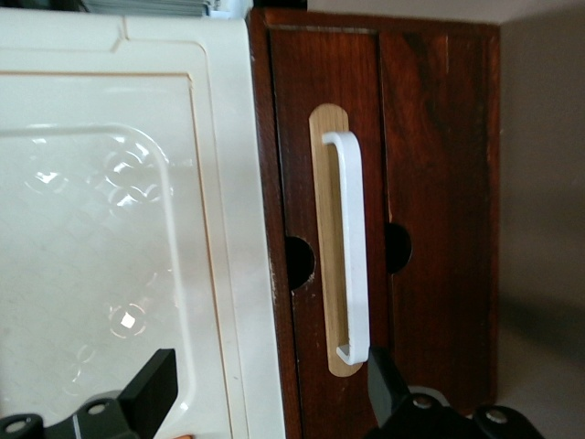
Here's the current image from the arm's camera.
The tan strip near (x=322, y=248) sits 0.263 m from the camera.
The tan strip near (x=322, y=248) lies at a distance from the handle near (x=352, y=248) of about 0.030 m.
In camera coordinates, the surface at (x=161, y=308) has a depth of 0.239 m.
